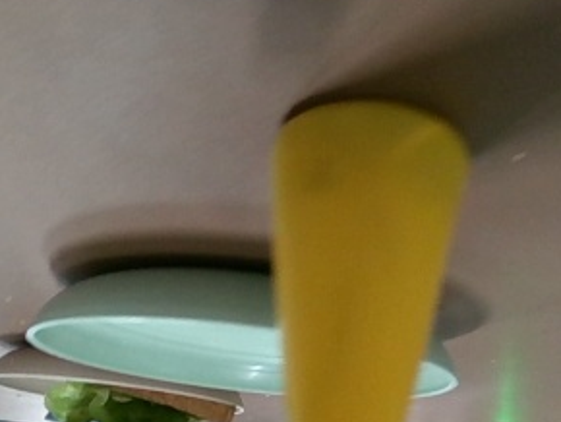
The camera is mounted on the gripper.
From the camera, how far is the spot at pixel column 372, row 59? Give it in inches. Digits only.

5.6

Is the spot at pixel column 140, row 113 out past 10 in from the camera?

no

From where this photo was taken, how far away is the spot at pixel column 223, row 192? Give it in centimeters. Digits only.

21.5

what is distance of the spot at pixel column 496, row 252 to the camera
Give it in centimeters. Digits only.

23.7

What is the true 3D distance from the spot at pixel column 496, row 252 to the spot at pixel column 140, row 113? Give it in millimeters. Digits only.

124

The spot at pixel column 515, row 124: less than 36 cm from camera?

yes

